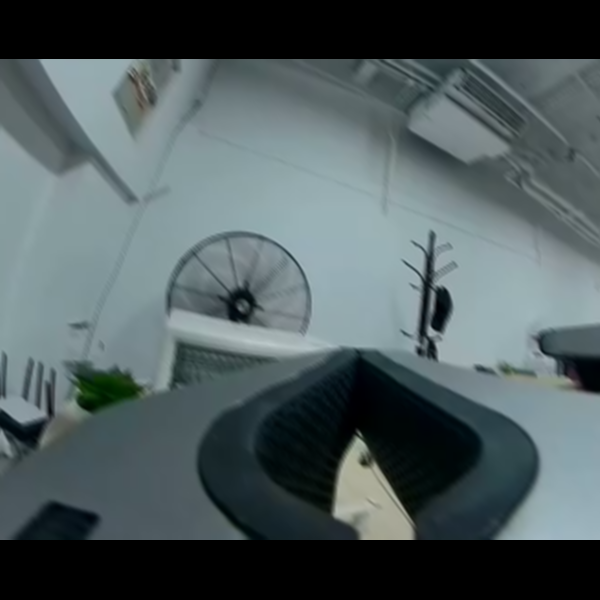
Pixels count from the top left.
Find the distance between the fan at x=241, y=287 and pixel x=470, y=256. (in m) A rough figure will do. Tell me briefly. About 2.3 m, straight-line.
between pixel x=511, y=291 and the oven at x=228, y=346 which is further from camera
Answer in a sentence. Pixel x=511, y=291 lies farther out.
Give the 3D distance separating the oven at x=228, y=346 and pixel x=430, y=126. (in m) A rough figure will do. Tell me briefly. Roughly 2.5 m in a straight line.
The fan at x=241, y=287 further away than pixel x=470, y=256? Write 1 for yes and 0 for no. 0
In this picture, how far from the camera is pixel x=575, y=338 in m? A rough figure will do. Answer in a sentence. Pixel x=575, y=338 sits about 0.2 m away.
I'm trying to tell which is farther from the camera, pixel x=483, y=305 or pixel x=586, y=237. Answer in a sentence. Pixel x=586, y=237 sits farther back.
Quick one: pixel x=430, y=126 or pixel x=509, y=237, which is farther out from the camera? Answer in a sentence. Pixel x=509, y=237 is further away.
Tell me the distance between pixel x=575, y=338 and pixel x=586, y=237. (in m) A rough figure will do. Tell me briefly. 5.2 m or so.
